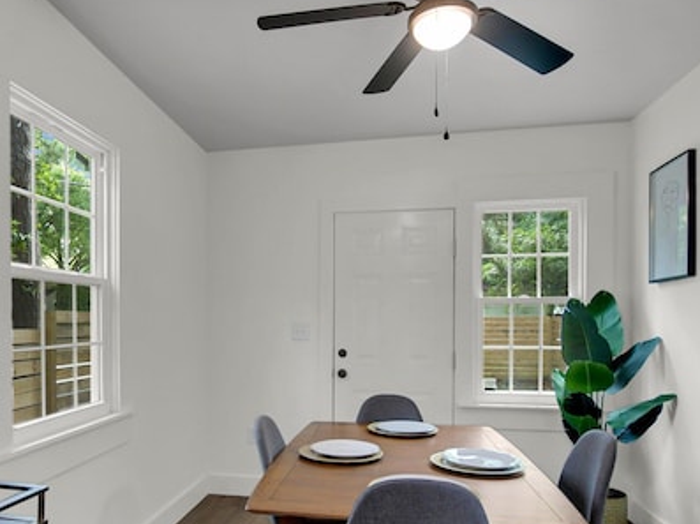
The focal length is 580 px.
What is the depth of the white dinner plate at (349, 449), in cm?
220.9
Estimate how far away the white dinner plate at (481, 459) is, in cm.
203.7
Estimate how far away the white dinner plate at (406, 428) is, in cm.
260.7
